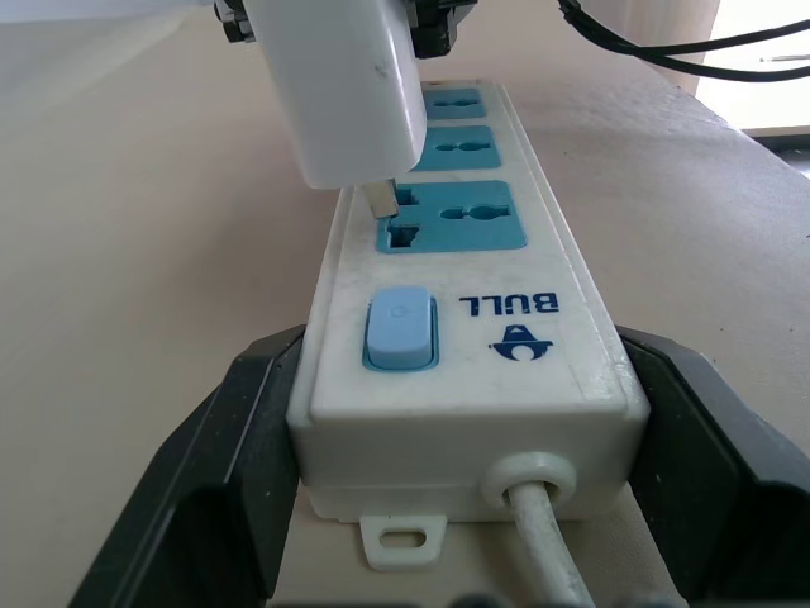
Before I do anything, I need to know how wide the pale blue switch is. 12 mm
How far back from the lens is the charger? 85 mm
